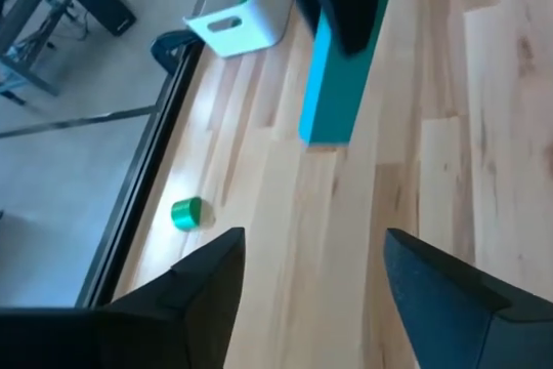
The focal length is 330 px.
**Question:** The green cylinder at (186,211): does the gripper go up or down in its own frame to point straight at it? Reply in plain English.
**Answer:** For pointing at the green cylinder at (186,211), the required vertical shift in gripper coordinates is down.

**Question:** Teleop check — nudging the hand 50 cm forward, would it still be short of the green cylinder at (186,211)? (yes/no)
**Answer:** no

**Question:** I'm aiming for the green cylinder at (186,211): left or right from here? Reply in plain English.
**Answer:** The side of the gripper that the green cylinder at (186,211) is on is the left.

